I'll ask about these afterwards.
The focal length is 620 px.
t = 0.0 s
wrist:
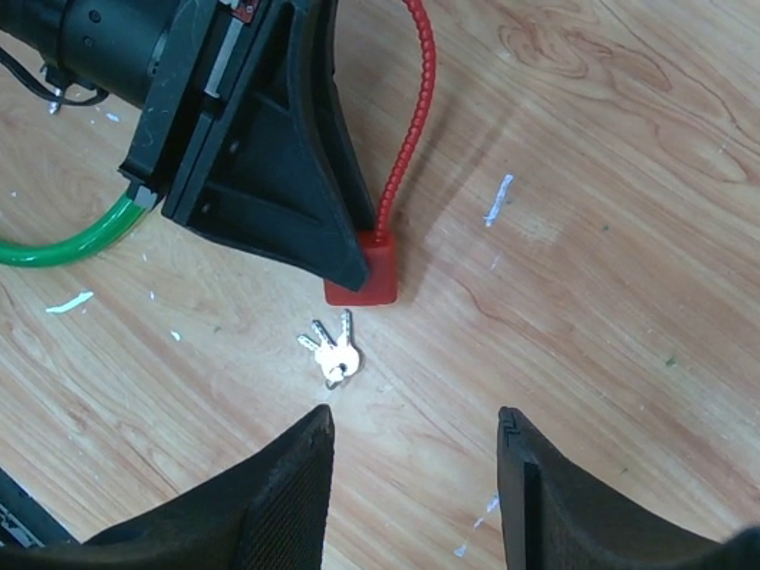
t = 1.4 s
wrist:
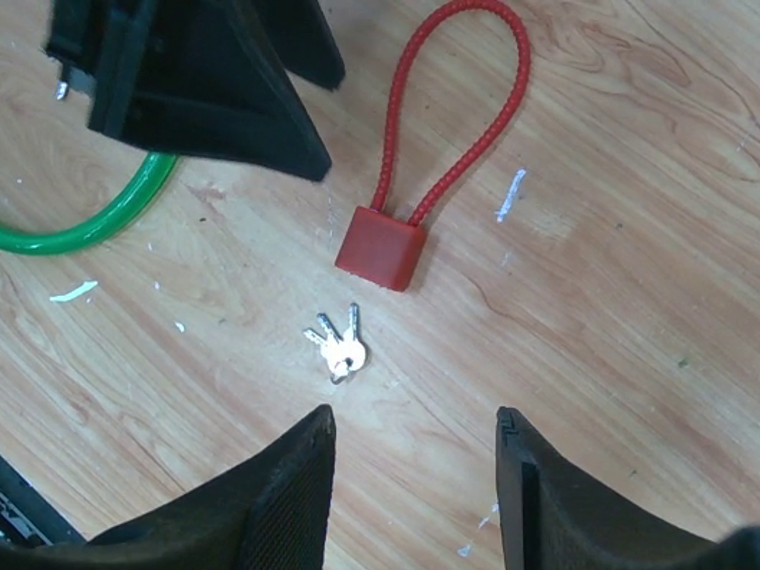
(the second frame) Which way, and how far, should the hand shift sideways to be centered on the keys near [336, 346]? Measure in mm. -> 47 left
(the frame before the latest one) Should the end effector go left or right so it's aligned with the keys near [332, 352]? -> left
